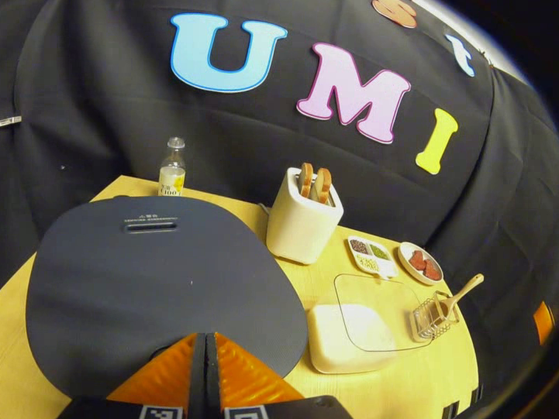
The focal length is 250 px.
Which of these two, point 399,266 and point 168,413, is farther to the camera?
point 399,266

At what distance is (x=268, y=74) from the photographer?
0.59 metres

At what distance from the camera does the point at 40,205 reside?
1.756ft

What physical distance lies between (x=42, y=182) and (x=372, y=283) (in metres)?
0.98

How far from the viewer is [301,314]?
0.19 m

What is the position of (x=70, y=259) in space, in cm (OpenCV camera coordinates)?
(-16.9, 4.5, 14.6)

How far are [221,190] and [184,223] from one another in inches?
20.33

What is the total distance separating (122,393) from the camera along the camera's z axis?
5.7 centimetres

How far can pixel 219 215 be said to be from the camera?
0.831 ft

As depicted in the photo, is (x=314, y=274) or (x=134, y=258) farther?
(x=314, y=274)

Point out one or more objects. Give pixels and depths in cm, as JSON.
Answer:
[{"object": "dark rice cooker", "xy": [163, 282], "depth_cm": 16.6}, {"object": "white rice box", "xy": [353, 326], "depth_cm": 40.1}]

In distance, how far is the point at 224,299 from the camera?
174 mm

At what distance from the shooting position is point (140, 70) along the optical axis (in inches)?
20.05

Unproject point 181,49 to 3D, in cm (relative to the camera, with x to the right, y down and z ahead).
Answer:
(-21.8, -51.5, 50.9)

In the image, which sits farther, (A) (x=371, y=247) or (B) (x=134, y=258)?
(A) (x=371, y=247)

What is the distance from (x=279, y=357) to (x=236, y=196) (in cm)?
63.7

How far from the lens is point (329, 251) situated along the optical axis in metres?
0.65

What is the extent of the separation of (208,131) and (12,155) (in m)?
0.64
